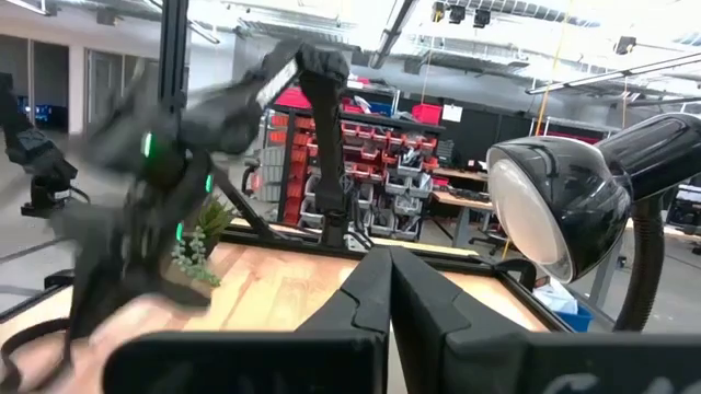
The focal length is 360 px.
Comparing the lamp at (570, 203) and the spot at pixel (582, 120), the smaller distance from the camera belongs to the lamp at (570, 203).
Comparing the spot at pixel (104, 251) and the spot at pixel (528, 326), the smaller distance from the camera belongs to the spot at pixel (104, 251).
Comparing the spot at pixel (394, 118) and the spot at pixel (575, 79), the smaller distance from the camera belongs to the spot at pixel (394, 118).
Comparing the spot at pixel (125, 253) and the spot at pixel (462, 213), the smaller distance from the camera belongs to the spot at pixel (125, 253).
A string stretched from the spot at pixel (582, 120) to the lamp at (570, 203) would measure 18 feet.
